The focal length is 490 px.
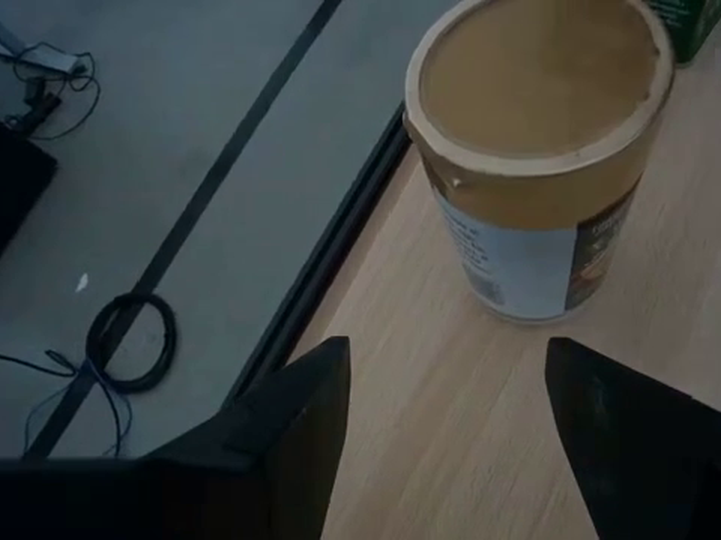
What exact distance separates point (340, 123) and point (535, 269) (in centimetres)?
147.3

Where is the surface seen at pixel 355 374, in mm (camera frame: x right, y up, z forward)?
(-2, -44, 207)

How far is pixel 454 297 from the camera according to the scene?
0.670ft

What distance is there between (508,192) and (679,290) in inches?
4.68

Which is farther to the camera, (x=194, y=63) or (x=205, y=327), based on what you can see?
(x=194, y=63)

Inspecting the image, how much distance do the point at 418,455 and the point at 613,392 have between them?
4.86 inches

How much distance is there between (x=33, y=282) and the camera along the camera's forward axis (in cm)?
167.4

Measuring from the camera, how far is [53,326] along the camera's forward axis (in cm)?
156.9

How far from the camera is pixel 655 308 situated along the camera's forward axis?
0.575 feet

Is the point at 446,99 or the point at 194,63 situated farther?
the point at 194,63

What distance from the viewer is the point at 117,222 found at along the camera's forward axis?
1.658m

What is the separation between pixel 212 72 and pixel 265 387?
195.9 cm

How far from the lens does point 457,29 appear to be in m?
0.117

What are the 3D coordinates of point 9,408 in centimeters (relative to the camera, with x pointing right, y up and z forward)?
(-101.3, -40.4, 149.6)

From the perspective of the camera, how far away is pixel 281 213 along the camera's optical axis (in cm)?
145.5

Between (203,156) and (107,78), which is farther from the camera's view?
(107,78)

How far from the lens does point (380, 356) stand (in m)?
0.206

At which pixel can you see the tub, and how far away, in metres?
(541, 158), 0.097 metres
